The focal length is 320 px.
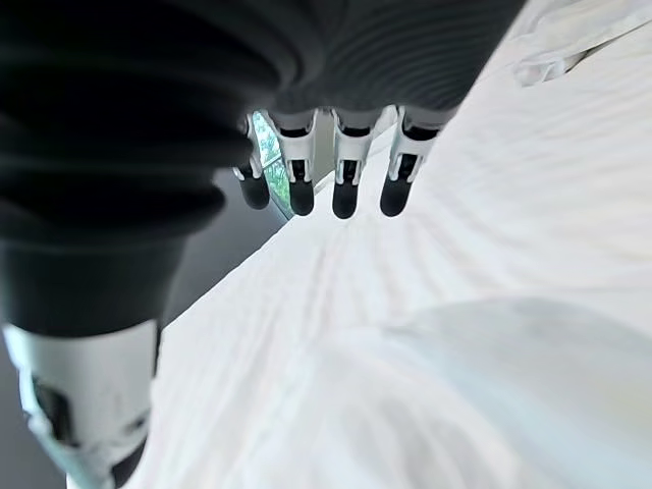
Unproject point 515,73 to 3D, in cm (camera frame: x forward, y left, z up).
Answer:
(76.1, -48.5, 44.0)

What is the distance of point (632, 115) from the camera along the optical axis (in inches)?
16.52

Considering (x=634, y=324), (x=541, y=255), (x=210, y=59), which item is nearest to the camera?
(x=210, y=59)

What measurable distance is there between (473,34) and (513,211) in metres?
0.412

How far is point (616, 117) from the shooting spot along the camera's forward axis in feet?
1.426

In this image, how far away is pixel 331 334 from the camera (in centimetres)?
45.0

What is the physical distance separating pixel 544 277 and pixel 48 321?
0.380 metres

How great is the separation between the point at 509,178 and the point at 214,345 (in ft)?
1.969

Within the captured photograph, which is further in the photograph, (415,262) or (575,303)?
(415,262)

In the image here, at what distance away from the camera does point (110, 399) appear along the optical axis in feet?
0.261

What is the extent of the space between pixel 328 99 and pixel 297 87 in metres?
0.012

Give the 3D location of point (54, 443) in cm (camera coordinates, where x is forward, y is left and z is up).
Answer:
(8.3, 6.6, -4.8)

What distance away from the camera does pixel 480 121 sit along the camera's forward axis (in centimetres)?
67.2

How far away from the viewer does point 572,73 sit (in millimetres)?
599

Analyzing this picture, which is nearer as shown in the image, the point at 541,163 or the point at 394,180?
the point at 394,180

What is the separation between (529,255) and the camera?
1.150ft

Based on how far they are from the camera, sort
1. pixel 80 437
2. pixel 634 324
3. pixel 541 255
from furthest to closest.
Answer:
pixel 541 255 → pixel 634 324 → pixel 80 437

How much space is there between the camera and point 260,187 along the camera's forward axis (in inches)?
6.82

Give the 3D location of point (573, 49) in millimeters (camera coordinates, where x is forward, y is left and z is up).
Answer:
(655, -540, 434)

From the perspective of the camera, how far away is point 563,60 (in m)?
0.667

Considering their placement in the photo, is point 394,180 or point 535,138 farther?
point 535,138

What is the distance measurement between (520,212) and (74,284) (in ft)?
1.542

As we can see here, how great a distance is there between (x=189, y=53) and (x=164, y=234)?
3.2cm
